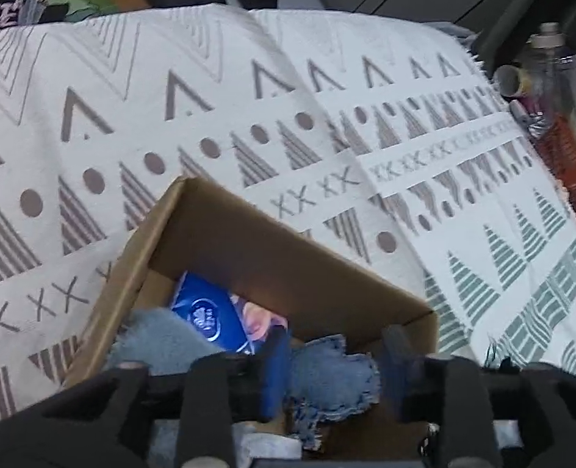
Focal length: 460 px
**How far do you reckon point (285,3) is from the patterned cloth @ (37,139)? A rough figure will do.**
About 1182 mm.

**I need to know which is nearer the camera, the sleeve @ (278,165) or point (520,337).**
No sleeve in view.

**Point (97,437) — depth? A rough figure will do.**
About 66 mm.

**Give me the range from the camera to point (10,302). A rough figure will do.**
About 212 mm.

